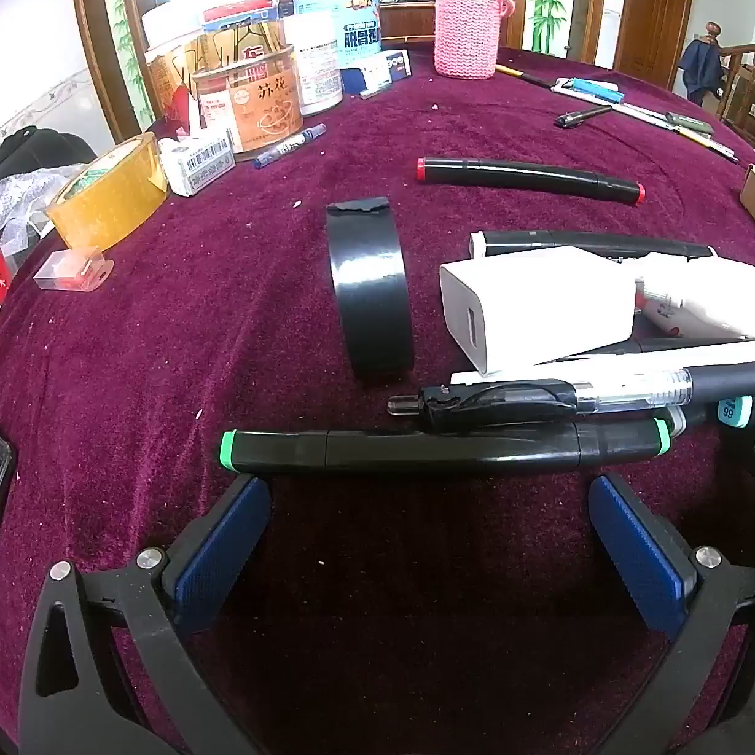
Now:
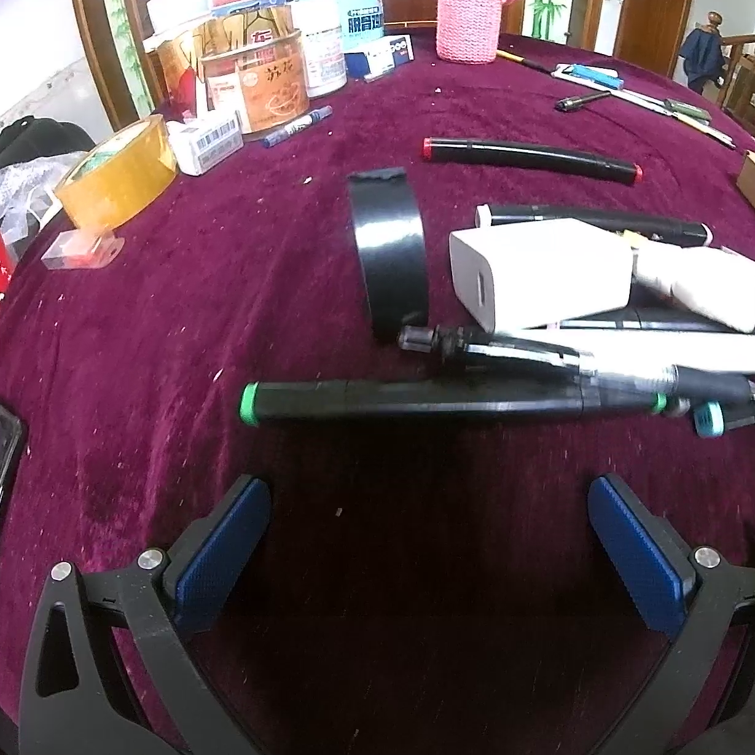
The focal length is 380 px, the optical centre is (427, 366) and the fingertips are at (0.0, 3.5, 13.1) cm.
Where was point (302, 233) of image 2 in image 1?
[289, 261]
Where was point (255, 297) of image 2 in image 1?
[239, 329]
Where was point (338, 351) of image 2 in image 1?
[323, 387]
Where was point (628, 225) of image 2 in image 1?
[631, 250]
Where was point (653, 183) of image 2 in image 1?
[656, 202]
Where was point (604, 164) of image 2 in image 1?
[605, 184]
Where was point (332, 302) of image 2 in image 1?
[317, 336]
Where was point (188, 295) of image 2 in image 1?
[174, 325]
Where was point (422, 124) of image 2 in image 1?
[418, 142]
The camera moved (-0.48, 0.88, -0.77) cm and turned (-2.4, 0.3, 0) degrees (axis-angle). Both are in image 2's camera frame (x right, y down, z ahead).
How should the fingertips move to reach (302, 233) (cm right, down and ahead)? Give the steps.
In image 1: (289, 261)
Lens distortion: noticeable, but triangulation still works here
With the camera's turn undone = (289, 261) rotated by (2.4, -0.3, 0) degrees = (285, 243)
Disparity in x = 285 - 302 = -17 px
Pixels from centre = 285 - 427 = -142 px
Depth = (focal length * move right - pixels from centre * move ahead) / disparity = (380 * (-0.48) - (-142) * (-0.77)) / (-17) = (-182.4 - 109.34) / (-17) = -291.74 / (-17) = 17.2 cm
Right of the camera ≈ -6.1 cm
Down from the camera ≈ -6.5 cm
Offset = (right, down, depth) - fingertips = (-6.1, -6.5, 17.2) - (0.0, 3.5, 13.1) = (-6.1, -10.0, 4.1) cm
Would closing now pinch that exact spot? no
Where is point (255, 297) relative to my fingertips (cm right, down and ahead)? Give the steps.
In image 1: (239, 329)
Lens distortion: too large to triangulate
Depth ≈ 15.3 cm
Right of the camera ≈ -7.6 cm
Down from the camera ≈ -3.1 cm
Offset = (right, down, depth) - fingertips = (-7.6, -3.1, 15.3) - (0.0, 3.5, 13.1) = (-7.6, -6.6, 2.2) cm
Would closing now pinch that exact spot? no
